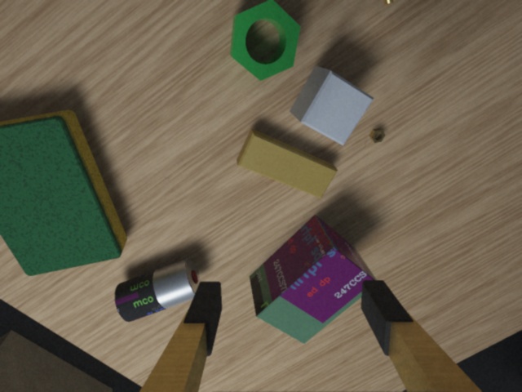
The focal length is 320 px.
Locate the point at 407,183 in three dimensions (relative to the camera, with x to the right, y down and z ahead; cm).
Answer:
(12.7, -1.0, 27.5)

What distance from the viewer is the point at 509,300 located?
0.367 m

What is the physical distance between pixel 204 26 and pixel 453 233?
283 mm

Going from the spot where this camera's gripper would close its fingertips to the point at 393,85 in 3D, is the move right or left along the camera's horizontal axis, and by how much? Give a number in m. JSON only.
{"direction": "right", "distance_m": 0.083}

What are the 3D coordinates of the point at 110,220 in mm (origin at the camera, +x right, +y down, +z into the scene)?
(-109, 18, 231)

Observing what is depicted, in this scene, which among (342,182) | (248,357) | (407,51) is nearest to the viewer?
(407,51)

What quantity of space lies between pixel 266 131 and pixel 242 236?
0.093 metres

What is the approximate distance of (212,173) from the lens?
0.801 feet

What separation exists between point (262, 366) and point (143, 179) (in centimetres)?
24.9

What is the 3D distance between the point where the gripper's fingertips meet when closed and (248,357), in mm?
245

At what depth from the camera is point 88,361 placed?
56.00 inches

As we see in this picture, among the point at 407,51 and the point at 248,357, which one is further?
the point at 248,357

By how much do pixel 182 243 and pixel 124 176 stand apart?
73 millimetres

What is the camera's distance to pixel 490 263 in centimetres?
33.5

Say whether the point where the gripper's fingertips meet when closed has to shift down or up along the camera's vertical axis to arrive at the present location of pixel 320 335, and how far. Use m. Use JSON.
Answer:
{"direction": "down", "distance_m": 0.107}

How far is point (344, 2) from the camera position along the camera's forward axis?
0.205 meters

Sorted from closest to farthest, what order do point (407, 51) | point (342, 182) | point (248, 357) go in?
point (407, 51), point (342, 182), point (248, 357)

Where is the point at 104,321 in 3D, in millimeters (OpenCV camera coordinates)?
(-144, 116, 294)

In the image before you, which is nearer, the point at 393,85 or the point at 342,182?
the point at 393,85

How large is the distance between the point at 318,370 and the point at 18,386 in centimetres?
136.0

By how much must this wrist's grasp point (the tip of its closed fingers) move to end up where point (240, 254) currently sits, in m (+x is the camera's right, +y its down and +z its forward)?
(-0.032, 0.008, 0.141)

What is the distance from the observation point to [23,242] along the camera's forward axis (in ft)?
0.725

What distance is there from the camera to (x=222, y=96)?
8.66 inches

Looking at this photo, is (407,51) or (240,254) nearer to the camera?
(407,51)

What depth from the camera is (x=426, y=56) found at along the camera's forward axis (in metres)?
0.228

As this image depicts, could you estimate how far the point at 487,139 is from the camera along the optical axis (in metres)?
0.266

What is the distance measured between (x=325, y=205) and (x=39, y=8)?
0.766ft
